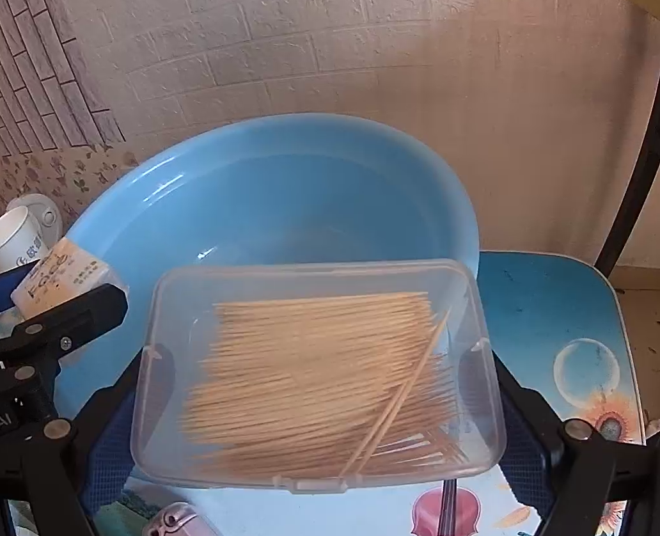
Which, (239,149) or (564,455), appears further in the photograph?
(239,149)

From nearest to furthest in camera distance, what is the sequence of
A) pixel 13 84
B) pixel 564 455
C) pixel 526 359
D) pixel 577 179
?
pixel 564 455 → pixel 526 359 → pixel 577 179 → pixel 13 84

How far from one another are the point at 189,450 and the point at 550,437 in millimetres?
86

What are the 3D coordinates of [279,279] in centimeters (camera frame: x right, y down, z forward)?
(-1.5, 0.4, 11.6)

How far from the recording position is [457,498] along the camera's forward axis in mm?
177

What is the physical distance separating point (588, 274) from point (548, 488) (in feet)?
0.817

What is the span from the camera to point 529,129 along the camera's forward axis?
0.583 meters

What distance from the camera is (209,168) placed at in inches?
11.44

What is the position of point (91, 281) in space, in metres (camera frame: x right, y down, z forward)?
(-0.100, 0.007, 0.143)

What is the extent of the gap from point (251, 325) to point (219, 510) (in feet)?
0.505

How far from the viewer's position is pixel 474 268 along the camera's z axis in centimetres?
15.9

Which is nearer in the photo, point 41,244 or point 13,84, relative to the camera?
point 41,244

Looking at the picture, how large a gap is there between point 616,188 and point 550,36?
343mm

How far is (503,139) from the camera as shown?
0.614m

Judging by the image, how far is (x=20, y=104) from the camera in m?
0.768

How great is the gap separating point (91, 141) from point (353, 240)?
2.905ft

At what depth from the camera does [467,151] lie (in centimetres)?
65.3

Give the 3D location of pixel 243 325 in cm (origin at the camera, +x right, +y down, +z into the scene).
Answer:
(-2.5, 1.7, 11.0)

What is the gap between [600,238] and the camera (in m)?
0.715

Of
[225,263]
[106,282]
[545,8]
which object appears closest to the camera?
[106,282]

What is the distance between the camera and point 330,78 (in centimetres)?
60.4

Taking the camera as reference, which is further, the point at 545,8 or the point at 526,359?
the point at 545,8

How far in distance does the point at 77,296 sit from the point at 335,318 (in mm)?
111
